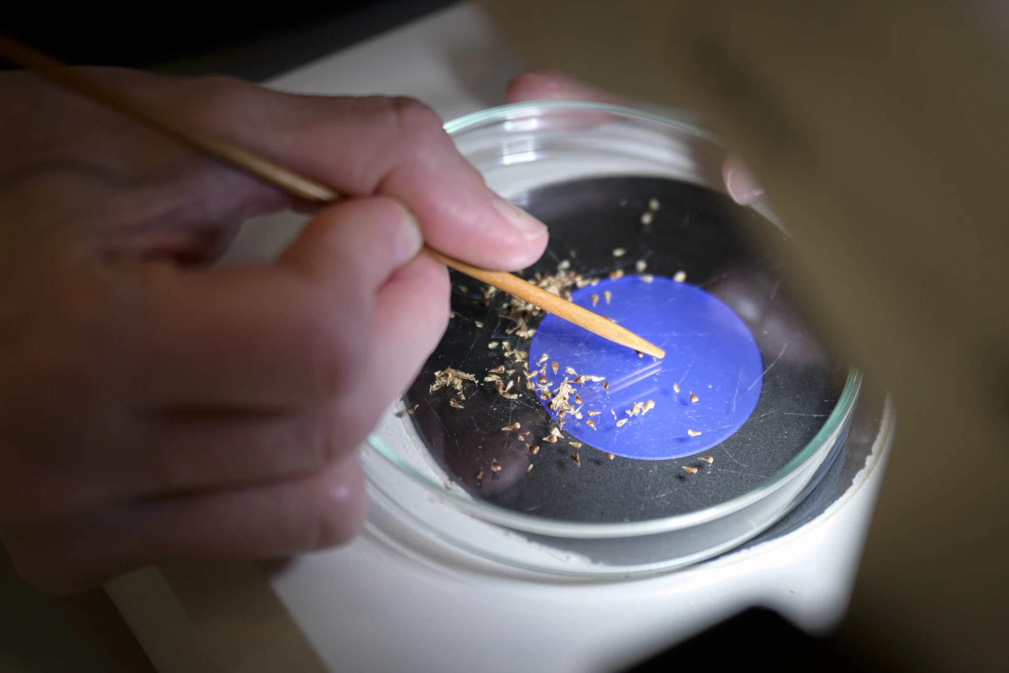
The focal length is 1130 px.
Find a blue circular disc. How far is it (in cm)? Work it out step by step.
Pixel: (648, 379)
Edge pixels: (529, 355), (761, 382)
Apparent size = √((761 - 529)² + (382 - 355)²) = 234 px
Actual size ≈ 4.7 cm
Depth = focal length · actual size / apparent size = 1130 · 4.7 / 234 = 22.7 cm
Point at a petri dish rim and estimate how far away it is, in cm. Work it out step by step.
Pixel: (654, 524)
Edge pixels: (545, 104), (662, 532)
Apparent size = √((662 - 545)² + (532 - 104)²) = 444 px
Actual size ≈ 7.9 cm
Depth = focal length · actual size / apparent size = 1130 · 7.9 / 444 = 20.1 cm
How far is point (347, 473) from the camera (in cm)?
18.8
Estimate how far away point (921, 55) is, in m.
0.132
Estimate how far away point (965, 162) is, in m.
0.128
